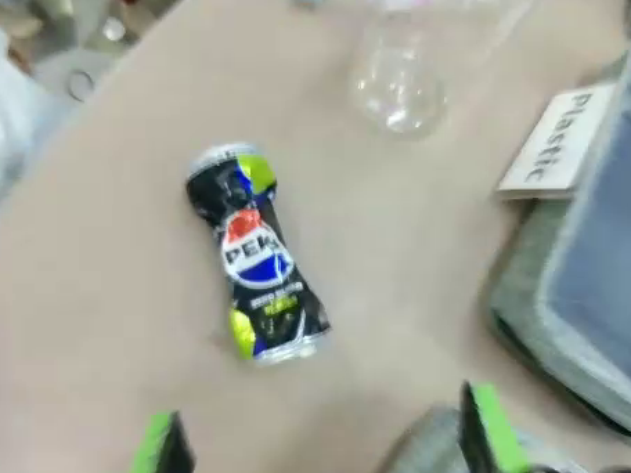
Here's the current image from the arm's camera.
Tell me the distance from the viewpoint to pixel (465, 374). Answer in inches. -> Looks like 13.1 in.
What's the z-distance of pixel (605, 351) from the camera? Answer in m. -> It's roughly 0.340 m from the lens.
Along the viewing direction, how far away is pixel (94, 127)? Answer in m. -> Around 0.345 m.
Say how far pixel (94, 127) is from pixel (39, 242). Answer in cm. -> 9.4 cm or so.
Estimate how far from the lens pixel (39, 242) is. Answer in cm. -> Somewhere near 32.1 cm.
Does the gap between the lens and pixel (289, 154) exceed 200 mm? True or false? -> True
